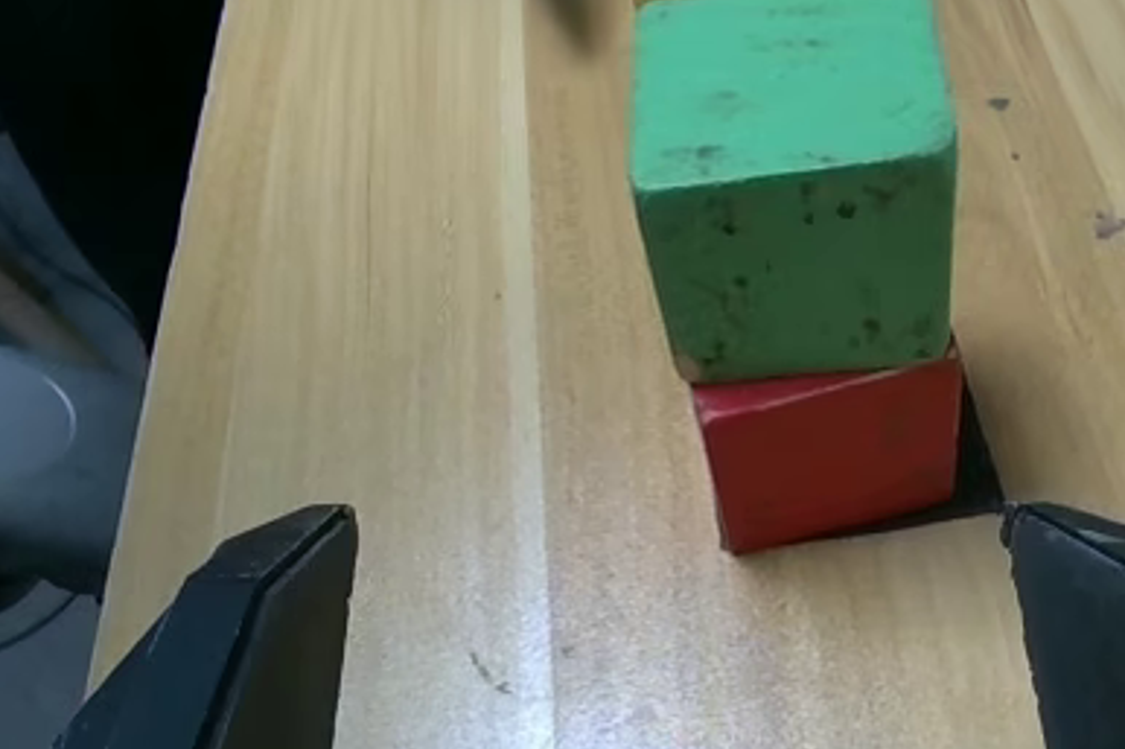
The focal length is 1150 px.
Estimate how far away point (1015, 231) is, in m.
0.227
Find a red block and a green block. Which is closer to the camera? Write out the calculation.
Red block: at (814, 456), depth ≈ 18.1 cm
Green block: at (794, 158), depth ≈ 14.0 cm
Comparison: 14.0 < 18.1
Answer: green block
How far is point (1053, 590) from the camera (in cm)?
11.1
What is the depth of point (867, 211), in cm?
14.3
